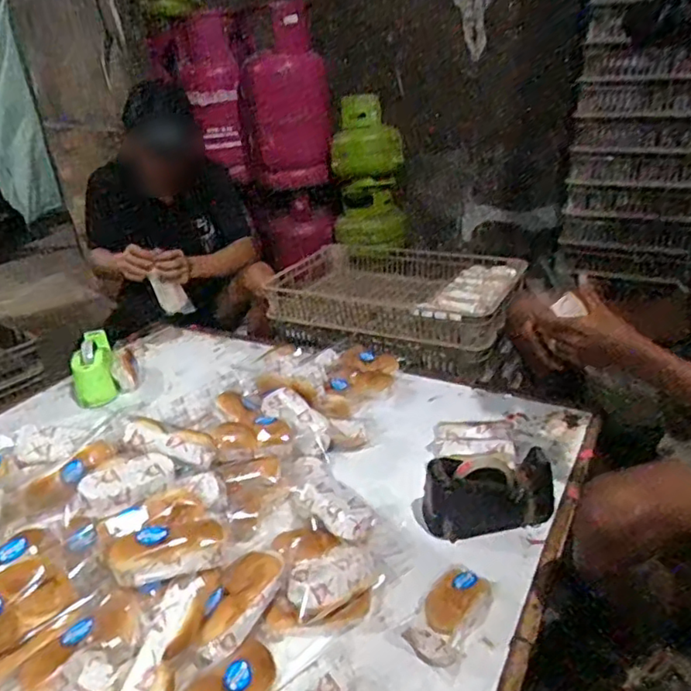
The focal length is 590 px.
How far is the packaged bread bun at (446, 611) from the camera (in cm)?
79.4
